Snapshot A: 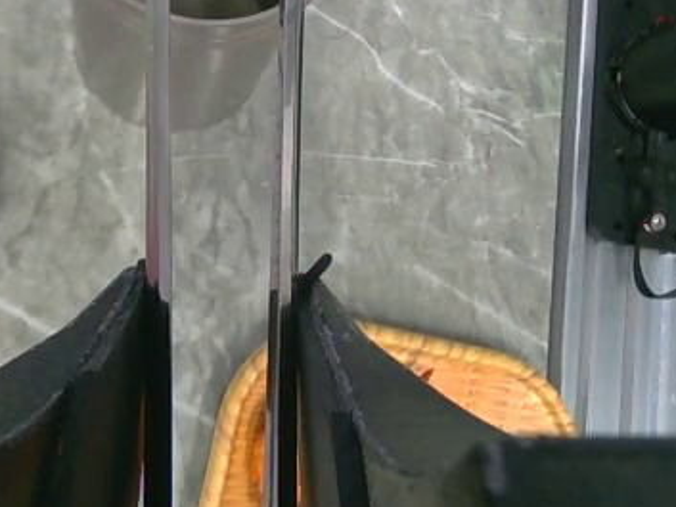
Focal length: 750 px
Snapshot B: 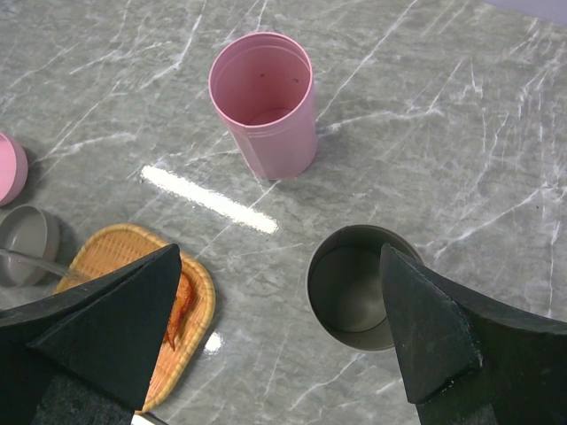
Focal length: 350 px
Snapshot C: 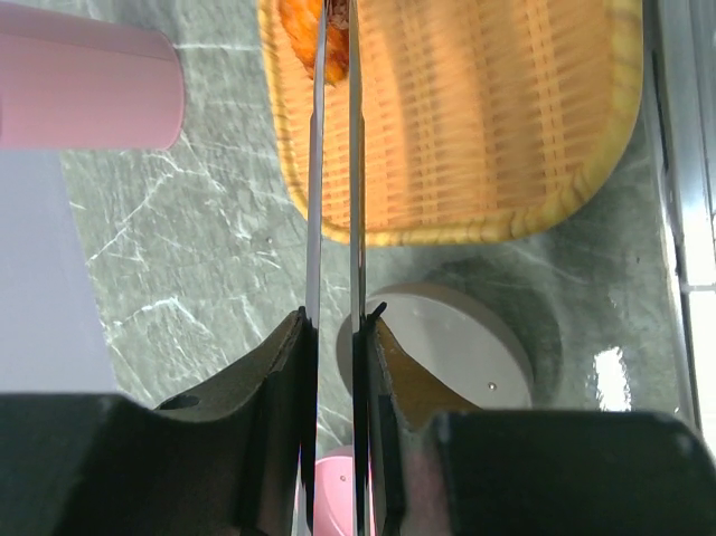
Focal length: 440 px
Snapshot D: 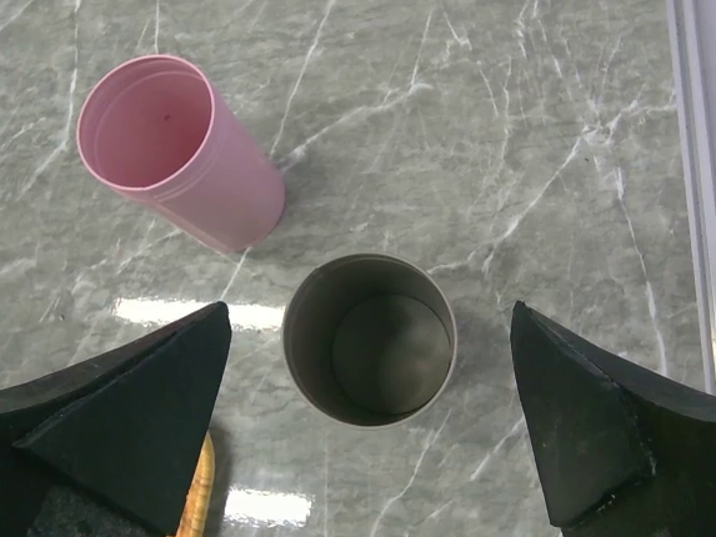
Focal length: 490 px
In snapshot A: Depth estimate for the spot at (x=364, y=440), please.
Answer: 0.072 meters.
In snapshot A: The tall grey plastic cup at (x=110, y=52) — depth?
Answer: 0.303 meters.
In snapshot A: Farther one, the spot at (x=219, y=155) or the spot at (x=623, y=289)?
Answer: The spot at (x=623, y=289).
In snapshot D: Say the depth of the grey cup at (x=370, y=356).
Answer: 0.431 meters.
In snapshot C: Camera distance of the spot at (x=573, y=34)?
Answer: 0.170 meters.
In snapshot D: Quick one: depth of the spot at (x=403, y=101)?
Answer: 0.493 meters.
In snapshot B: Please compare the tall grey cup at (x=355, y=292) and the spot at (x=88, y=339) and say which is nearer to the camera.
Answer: The spot at (x=88, y=339).
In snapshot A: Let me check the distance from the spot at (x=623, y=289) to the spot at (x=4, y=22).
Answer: 0.386 meters.
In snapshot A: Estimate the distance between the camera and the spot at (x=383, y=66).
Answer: 0.435 meters.
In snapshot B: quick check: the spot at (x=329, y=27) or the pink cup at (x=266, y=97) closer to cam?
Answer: The pink cup at (x=266, y=97).
